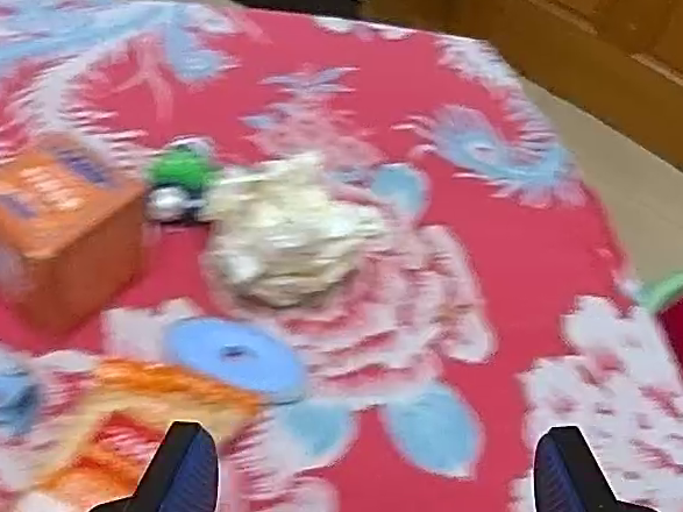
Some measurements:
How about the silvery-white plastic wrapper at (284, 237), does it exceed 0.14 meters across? no
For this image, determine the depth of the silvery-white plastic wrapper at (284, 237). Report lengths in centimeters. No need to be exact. The silvery-white plastic wrapper at (284, 237) sits about 23 centimeters away.
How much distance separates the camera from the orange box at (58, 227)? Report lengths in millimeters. About 207 millimeters.
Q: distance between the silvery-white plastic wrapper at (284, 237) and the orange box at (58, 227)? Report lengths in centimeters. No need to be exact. 7 centimeters or so.
